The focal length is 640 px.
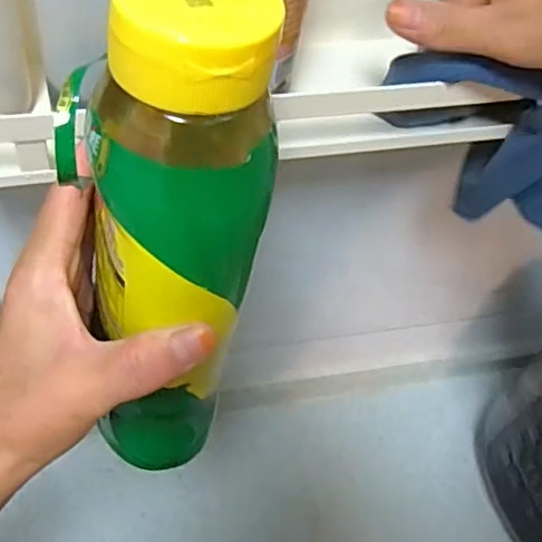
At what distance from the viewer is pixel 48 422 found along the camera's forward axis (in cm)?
23.2

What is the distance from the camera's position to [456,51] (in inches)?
12.13

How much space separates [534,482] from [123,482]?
405mm

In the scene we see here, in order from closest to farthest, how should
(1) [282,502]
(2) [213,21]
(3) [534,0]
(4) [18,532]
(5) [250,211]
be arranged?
1. (2) [213,21]
2. (5) [250,211]
3. (3) [534,0]
4. (4) [18,532]
5. (1) [282,502]

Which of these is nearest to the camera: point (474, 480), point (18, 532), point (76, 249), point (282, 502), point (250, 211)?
point (250, 211)

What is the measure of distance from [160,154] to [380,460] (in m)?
0.64

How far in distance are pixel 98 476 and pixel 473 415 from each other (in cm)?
44.9

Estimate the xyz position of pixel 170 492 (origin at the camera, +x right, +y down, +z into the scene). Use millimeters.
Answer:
(-113, 237, 697)

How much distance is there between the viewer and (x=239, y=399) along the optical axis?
2.431 ft

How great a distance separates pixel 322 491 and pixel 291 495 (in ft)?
0.13

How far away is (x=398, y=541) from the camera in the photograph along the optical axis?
28.43 inches

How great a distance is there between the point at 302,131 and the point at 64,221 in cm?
15.7

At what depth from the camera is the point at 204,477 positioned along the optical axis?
709 millimetres

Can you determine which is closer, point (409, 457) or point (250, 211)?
point (250, 211)

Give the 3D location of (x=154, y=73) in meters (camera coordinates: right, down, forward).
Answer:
(-0.034, -0.058, 0.178)

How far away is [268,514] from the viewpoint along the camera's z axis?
2.277 feet

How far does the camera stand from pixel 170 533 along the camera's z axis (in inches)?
26.60

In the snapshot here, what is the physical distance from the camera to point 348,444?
0.77 m

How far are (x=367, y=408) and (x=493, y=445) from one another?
14.5 centimetres

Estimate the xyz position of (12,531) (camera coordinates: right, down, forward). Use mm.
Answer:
(-265, 265, 638)

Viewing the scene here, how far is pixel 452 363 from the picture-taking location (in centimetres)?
83.0

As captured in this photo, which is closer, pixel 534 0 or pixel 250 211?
pixel 250 211

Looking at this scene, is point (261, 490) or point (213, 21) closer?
point (213, 21)
